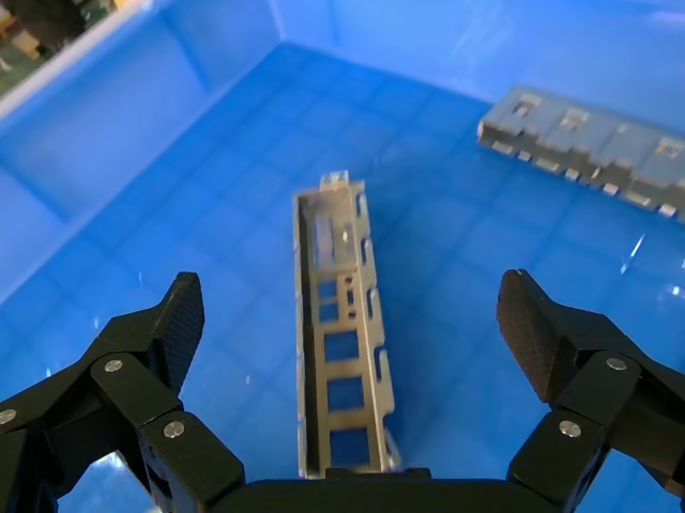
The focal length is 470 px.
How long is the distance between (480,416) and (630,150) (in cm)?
14.1

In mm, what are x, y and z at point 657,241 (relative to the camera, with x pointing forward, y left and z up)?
(210, -139, 7)

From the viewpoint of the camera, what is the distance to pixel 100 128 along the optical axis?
0.898 feet

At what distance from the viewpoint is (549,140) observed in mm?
231

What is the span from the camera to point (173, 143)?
1.028 ft

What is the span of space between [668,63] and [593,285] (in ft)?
0.329

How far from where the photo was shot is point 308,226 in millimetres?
232

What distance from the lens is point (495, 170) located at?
24.7cm

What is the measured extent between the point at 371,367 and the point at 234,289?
0.301 feet

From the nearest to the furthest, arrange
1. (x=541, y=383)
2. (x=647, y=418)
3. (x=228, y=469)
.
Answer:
(x=228, y=469)
(x=647, y=418)
(x=541, y=383)

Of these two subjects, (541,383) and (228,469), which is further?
(541,383)

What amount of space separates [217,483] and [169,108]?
0.286 m

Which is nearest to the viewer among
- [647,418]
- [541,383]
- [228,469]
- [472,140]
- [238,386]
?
[228,469]

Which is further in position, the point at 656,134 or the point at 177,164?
the point at 177,164

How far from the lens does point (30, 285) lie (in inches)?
10.54

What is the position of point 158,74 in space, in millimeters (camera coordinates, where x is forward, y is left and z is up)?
(289, 116, 115)

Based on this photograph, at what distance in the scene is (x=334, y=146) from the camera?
0.281m

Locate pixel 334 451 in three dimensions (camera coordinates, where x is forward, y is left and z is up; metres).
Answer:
(0.180, 0.003, -0.076)

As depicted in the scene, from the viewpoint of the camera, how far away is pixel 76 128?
0.262 m

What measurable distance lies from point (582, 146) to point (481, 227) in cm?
6.0

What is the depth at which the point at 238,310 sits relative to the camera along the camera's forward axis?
9.13 inches

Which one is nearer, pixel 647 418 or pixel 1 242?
pixel 647 418

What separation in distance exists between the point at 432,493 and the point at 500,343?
0.140 metres
